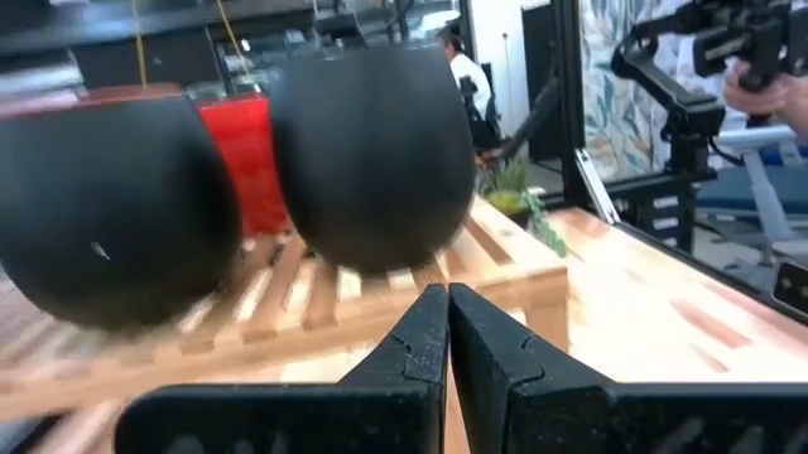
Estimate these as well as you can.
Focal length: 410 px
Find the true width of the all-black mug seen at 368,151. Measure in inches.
3.9
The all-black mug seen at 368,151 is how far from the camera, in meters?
0.186
